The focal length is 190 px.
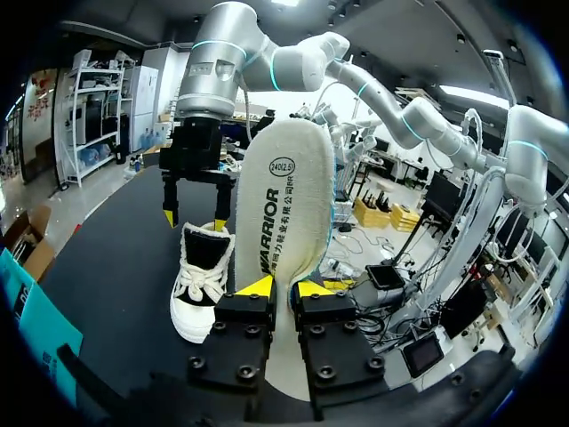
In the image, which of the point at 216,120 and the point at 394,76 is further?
the point at 394,76

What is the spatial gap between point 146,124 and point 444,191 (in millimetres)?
4933

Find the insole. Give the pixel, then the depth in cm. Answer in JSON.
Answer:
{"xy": [284, 187], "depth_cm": 9.5}

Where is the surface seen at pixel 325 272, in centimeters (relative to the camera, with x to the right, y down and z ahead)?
(32.3, 51.8, 145.0)

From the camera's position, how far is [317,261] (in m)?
0.092

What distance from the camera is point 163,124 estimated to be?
2.801 metres

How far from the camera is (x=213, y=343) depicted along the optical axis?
5.4 centimetres

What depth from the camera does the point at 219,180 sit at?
0.274 meters

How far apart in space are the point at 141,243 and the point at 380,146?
6135 mm

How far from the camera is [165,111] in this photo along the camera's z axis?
3.341 metres

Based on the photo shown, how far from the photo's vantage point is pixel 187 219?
46.5 centimetres

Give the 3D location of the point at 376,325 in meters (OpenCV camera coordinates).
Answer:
(0.565, 0.726, 0.912)

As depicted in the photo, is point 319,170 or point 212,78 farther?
point 212,78

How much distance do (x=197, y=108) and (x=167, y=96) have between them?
186.05 inches

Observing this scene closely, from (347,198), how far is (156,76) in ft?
14.853

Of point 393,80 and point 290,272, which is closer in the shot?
point 290,272

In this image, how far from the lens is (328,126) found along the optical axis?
62.17 inches

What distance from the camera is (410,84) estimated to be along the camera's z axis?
3.198m
